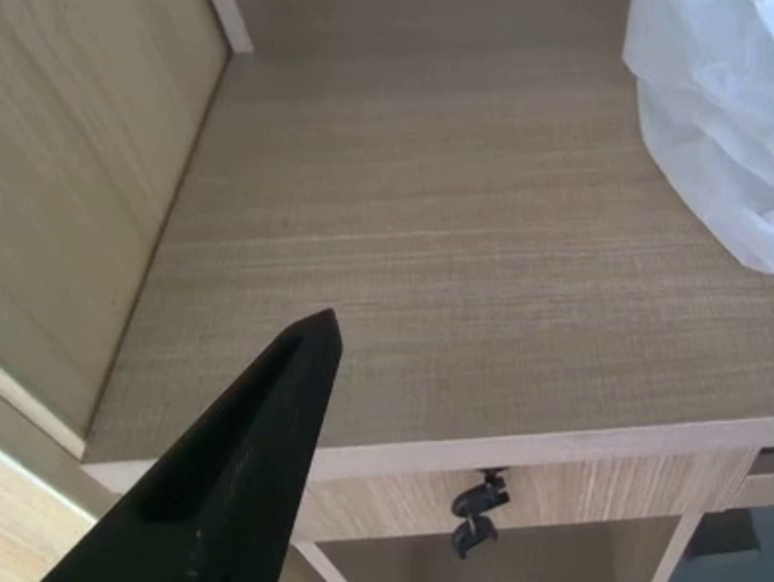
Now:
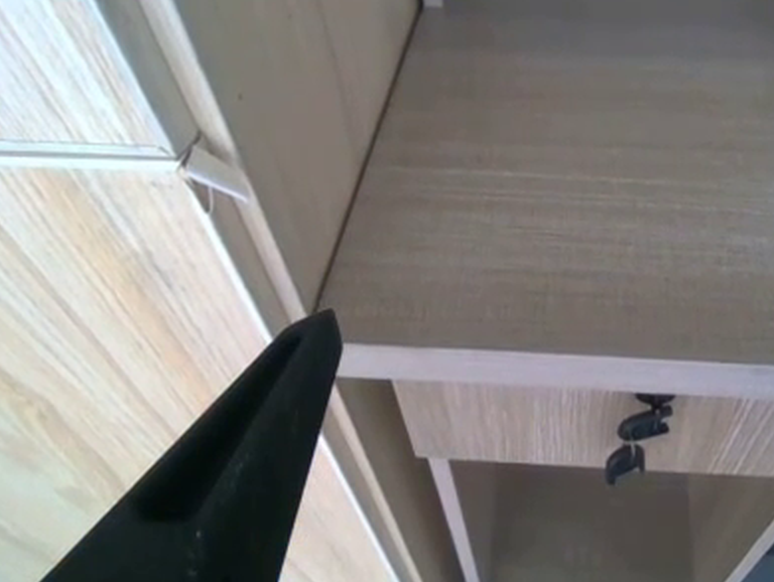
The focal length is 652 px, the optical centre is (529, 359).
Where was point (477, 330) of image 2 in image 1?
hidden
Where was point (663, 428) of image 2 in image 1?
[503, 497]
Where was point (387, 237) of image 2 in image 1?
[178, 327]
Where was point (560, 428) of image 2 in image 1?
[406, 500]
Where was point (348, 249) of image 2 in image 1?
[132, 347]
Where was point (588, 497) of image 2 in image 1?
hidden
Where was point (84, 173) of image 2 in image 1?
out of view
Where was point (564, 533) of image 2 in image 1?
[485, 567]
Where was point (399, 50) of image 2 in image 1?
[201, 108]
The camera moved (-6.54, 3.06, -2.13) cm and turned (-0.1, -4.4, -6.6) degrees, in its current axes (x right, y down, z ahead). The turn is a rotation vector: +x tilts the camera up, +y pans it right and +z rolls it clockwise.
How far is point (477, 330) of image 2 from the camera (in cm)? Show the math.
Match in image 1: hidden, so can't triangulate
Estimated depth ≈ 30.5 cm
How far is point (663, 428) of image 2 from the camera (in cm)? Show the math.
Match in image 1: (503, 497)
Lens distortion: small
With the camera's turn undone = (503, 497) rotated by (0.1, 4.4, 6.6) degrees = (537, 495)
Shift in x = 537 - 663 = -126 px
Pixels from centre = 537 - 529 = 8 px
Depth = (focal length × move right - pixels from centre × move ahead) / shift = (652 × (-6.54) - 8 × (-2.13)) / (-126) = (-4264.08 - (-17.04)) / (-126) = -4247.04 / (-126) = 33.7 cm
